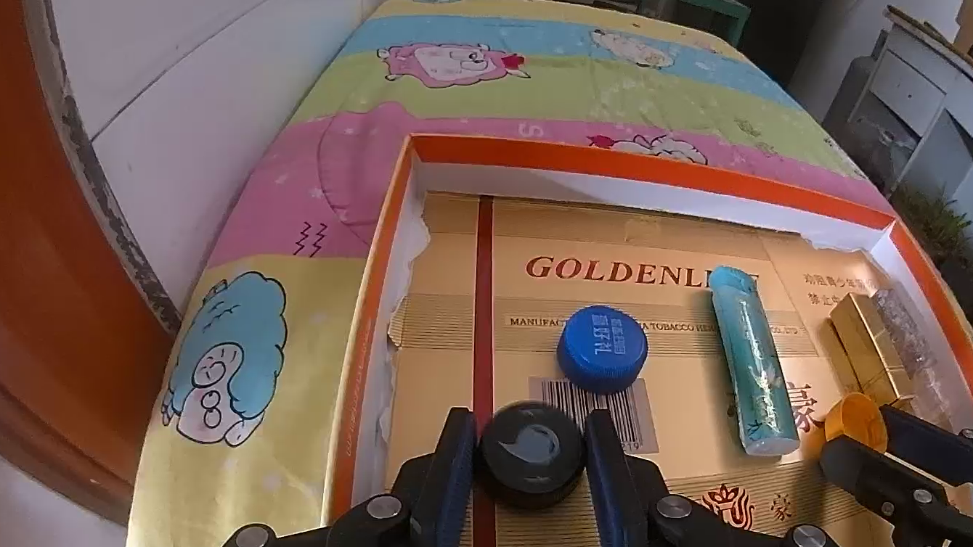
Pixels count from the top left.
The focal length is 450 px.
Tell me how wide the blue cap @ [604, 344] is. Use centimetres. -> About 2.9 cm
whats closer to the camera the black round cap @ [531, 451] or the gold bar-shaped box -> The black round cap
